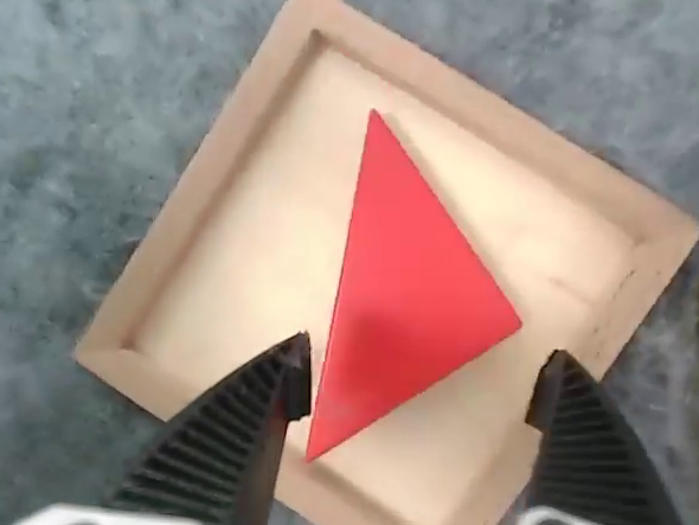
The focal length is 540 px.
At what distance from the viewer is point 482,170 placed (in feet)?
0.486

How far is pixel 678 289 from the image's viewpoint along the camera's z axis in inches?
5.78

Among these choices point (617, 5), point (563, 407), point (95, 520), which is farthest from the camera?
point (617, 5)

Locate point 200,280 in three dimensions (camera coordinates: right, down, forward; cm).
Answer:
(-4.4, 0.5, 15.7)

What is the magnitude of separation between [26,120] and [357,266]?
0.111 meters

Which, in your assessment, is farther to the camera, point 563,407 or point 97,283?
point 97,283

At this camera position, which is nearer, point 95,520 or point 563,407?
point 95,520

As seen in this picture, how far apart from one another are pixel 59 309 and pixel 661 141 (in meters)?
0.178

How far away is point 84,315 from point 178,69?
79 millimetres

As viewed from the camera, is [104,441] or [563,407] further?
[104,441]

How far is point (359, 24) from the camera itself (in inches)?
5.80

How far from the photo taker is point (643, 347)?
0.148 metres

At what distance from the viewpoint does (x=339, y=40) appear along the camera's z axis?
0.487 feet

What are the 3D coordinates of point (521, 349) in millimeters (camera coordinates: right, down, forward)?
(47, 24, 148)

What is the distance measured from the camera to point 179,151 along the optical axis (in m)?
0.158

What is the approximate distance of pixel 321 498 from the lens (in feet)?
0.483

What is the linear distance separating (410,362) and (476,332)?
19 millimetres

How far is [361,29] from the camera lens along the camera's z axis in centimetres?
14.7

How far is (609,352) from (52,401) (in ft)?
0.521

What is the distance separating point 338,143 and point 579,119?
2.60 inches

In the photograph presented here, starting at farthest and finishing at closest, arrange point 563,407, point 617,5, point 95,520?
point 617,5
point 563,407
point 95,520

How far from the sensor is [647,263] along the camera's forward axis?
14.0 centimetres

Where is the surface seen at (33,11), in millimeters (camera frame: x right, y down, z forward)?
(-97, -77, 162)
